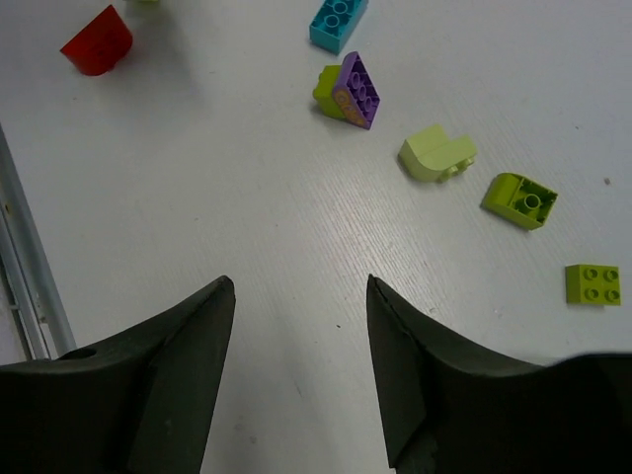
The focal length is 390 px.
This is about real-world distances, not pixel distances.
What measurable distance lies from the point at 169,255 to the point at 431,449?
0.307 metres

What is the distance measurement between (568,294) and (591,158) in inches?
5.01

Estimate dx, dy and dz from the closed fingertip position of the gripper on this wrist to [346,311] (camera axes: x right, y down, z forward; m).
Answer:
(0.031, 0.041, 0.176)

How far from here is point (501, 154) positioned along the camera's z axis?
348mm

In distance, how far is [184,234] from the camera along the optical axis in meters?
0.341

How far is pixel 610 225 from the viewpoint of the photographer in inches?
13.16

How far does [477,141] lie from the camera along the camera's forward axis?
1.152 feet

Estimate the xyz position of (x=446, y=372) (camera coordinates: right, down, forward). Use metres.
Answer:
(0.022, 0.021, 0.064)

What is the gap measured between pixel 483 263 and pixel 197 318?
0.286 m

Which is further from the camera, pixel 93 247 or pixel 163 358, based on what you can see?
pixel 93 247

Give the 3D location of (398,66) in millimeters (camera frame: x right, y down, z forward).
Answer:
(78, -168, 367)

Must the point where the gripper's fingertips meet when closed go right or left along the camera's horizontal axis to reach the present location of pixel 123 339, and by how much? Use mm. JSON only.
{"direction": "left", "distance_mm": 37}

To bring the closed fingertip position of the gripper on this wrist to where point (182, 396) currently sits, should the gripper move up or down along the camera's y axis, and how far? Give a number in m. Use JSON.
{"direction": "down", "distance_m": 0.021}

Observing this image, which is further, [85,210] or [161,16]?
[161,16]

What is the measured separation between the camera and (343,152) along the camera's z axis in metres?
0.352

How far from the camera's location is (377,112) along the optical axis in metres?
0.358

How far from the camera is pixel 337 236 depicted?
0.338 m

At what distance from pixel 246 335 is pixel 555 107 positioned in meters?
0.348

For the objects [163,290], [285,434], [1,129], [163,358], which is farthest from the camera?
[1,129]

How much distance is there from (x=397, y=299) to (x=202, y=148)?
0.943 ft

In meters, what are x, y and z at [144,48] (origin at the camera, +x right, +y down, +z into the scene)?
(-0.169, -0.191, 0.376)

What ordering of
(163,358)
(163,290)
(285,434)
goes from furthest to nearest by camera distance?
(163,290), (285,434), (163,358)

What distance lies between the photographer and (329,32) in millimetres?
357

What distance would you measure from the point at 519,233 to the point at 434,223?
2.92 inches

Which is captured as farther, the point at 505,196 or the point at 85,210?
the point at 85,210

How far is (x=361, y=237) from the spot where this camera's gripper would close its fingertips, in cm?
19.4

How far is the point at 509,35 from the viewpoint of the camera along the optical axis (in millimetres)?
370
